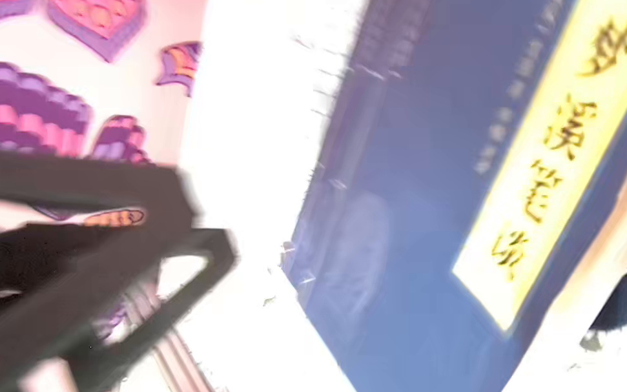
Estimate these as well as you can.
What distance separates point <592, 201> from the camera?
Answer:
roughly 4.0 inches
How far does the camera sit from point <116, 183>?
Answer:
roughly 4.1 inches
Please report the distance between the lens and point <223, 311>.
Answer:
roughly 15.4 inches
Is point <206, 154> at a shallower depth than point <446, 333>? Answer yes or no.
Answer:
no
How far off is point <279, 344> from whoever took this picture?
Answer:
roughly 12.8 inches
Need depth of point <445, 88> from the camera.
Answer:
roughly 6.2 inches
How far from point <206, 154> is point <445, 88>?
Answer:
roughly 11.5 inches
